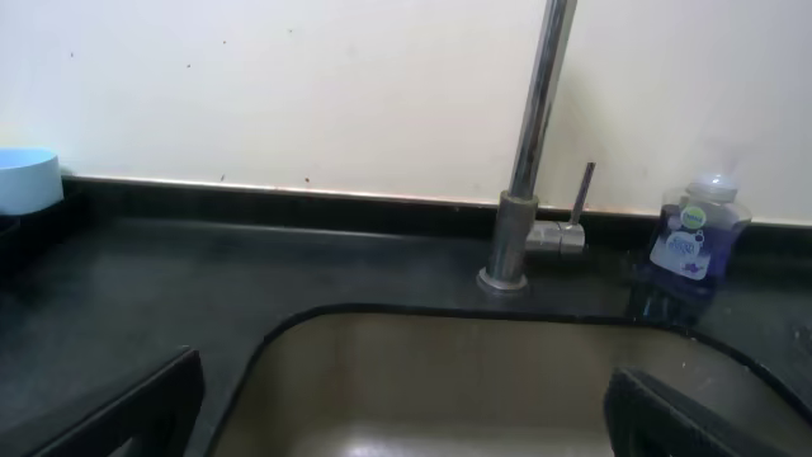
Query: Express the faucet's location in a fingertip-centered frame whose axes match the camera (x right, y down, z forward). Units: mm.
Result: (114, -33, 301)
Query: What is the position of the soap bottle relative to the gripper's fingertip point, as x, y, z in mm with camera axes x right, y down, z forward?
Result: (306, -50, 325)
